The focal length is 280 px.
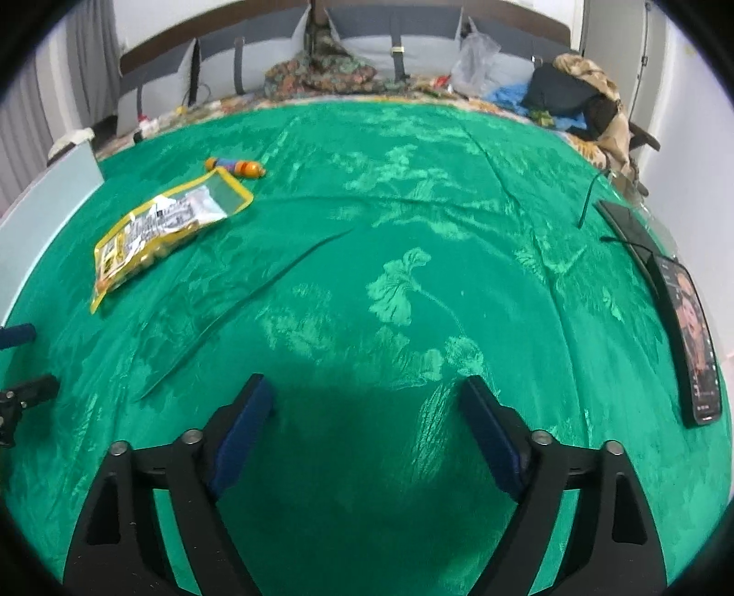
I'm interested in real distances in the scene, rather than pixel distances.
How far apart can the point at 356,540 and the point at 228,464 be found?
0.060 metres

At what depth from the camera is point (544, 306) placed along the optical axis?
5.71 inches

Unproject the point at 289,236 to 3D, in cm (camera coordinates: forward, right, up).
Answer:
(18.1, -4.9, 4.5)

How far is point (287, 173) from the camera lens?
237mm

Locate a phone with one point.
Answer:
(695, 339)

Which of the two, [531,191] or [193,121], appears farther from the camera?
[193,121]

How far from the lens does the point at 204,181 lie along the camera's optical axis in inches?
8.20

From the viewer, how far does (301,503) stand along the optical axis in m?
0.090

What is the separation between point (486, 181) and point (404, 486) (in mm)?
253

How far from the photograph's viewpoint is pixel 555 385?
116mm

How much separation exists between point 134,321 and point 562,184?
42.3cm

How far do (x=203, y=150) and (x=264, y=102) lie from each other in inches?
25.85

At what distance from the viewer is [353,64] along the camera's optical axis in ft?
2.580

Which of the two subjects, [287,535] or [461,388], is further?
[461,388]

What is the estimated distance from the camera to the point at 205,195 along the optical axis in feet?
0.627

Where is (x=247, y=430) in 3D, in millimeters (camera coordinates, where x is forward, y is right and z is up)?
(82, -38, -42)

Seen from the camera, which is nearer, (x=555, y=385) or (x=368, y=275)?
(x=555, y=385)

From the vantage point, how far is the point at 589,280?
159 millimetres
